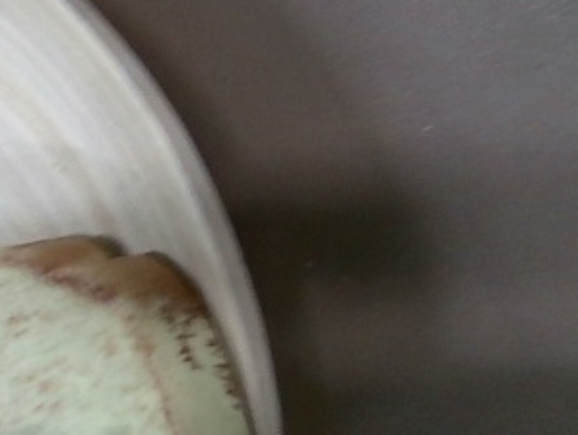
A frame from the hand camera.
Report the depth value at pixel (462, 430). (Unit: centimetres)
18.7 centimetres, roughly.
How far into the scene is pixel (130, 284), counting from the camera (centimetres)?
That's 16.1 centimetres.
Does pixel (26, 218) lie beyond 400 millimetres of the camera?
no
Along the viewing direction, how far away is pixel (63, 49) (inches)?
Somewhere near 6.5 inches.
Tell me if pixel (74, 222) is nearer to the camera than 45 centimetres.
yes
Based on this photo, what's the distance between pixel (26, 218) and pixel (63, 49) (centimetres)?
Straight line: 6.0 centimetres.
